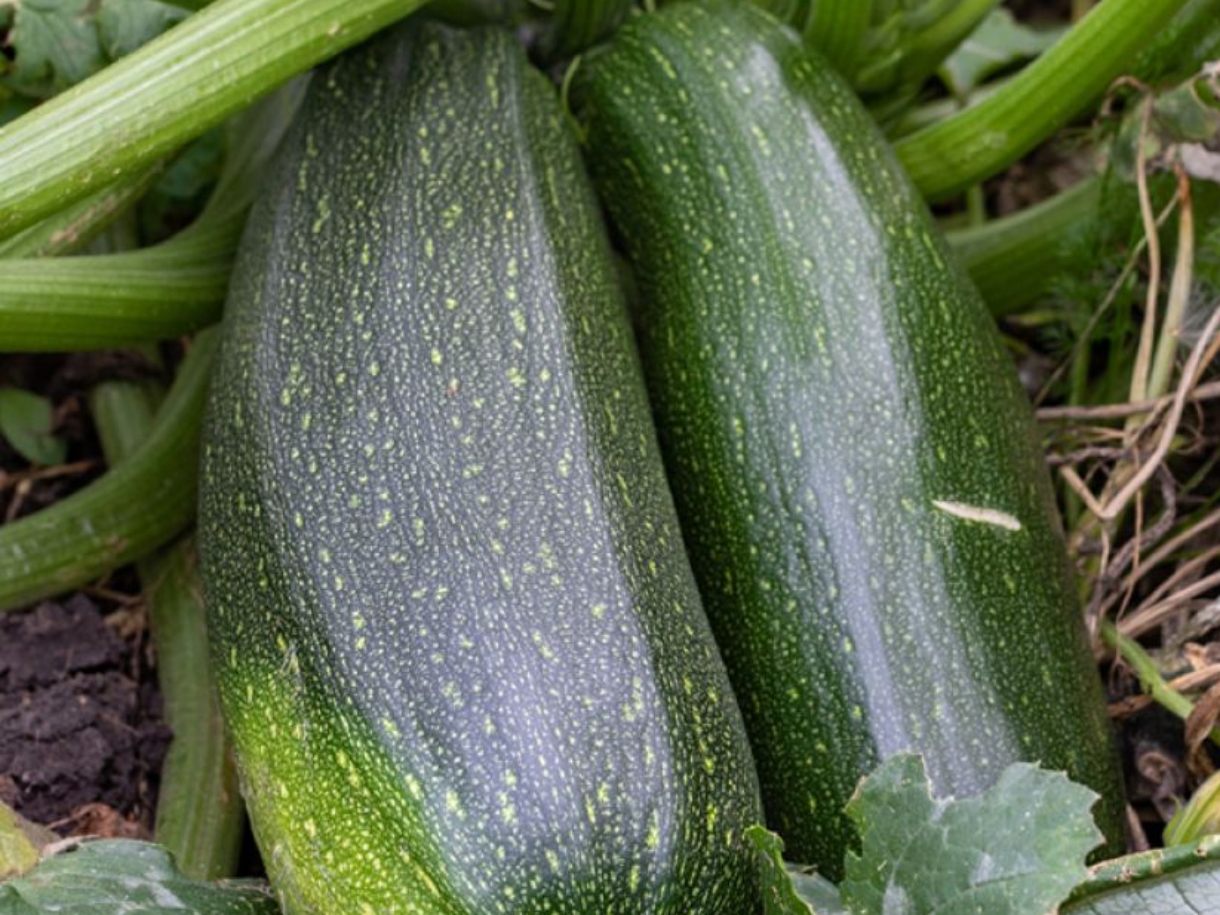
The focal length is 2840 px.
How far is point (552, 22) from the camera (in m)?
1.172
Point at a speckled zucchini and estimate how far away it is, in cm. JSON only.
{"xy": [835, 430], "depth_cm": 96.8}
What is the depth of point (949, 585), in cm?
94.6
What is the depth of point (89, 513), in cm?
103.3
